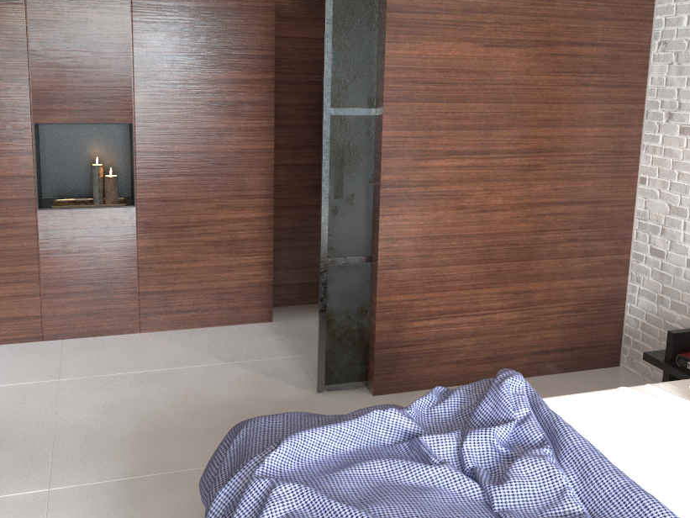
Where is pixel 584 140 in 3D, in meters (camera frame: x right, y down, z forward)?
(1.26, -0.62, 3.90)

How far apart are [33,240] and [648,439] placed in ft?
11.2

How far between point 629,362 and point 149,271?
2.87 m

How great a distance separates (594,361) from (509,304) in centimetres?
69

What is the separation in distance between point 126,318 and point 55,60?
1.58 m

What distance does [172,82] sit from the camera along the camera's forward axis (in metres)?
4.33

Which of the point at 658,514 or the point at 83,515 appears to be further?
the point at 83,515

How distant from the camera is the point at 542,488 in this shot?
6.71 feet

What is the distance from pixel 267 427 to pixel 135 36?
274 cm

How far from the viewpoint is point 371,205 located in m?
3.70

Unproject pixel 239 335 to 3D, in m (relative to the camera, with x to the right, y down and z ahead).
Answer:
(-0.66, 0.47, 4.66)

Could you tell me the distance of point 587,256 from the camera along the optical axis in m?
4.08

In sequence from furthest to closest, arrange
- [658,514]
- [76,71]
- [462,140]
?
[76,71]
[462,140]
[658,514]

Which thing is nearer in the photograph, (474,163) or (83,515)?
(83,515)

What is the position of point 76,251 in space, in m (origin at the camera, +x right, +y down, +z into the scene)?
(-1.59, -0.05, 4.39)

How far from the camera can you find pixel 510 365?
4091 mm

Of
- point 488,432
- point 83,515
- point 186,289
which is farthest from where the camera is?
point 186,289

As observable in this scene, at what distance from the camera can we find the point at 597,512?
6.37 feet

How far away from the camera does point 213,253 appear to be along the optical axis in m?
4.66

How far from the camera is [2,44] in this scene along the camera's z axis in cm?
399

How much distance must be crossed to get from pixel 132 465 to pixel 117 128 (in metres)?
2.31

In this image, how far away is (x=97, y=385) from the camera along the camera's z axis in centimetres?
389

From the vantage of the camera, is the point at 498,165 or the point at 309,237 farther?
the point at 309,237
